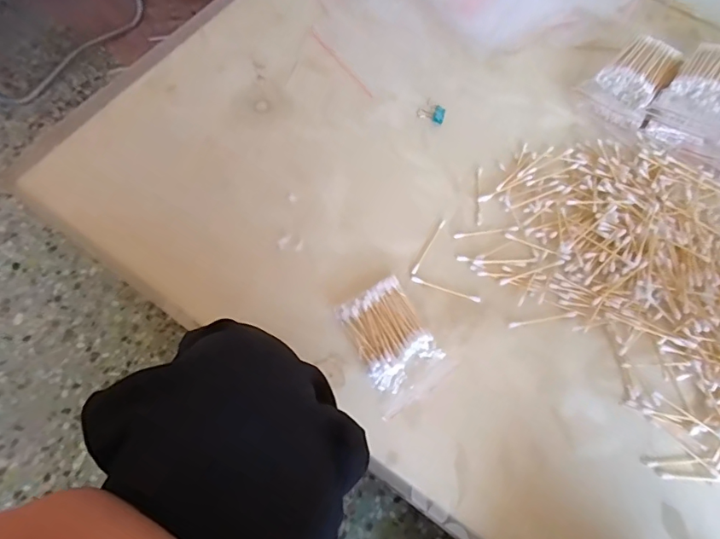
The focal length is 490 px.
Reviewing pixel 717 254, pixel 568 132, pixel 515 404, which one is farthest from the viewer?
pixel 568 132

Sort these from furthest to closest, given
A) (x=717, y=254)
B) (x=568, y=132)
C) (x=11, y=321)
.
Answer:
(x=11, y=321)
(x=568, y=132)
(x=717, y=254)

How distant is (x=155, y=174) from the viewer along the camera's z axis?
501mm

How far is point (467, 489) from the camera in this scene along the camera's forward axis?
1.330 ft

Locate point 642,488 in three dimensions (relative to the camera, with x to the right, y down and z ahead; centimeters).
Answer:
(23.7, 18.3, 41.4)

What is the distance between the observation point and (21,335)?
2.810ft

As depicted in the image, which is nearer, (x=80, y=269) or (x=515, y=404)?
(x=515, y=404)

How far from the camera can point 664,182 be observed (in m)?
0.513

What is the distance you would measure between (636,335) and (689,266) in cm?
9.1

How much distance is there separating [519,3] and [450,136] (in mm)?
215

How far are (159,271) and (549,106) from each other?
18.04 inches

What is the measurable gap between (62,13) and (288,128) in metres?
0.900

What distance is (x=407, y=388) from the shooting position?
0.430m

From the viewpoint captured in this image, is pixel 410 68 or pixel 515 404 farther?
pixel 410 68

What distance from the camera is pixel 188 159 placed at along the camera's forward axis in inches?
20.27

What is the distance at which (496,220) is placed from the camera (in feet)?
1.650

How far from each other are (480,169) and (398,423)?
277mm

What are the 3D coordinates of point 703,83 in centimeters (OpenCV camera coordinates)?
(33.5, -18.2, 48.2)

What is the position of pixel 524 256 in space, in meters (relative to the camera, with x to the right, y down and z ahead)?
(0.161, -0.013, 0.486)

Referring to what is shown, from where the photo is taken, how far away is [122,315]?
0.861 meters

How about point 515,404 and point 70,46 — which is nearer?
point 515,404

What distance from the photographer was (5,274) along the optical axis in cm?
89.3

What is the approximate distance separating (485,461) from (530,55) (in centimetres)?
45.9
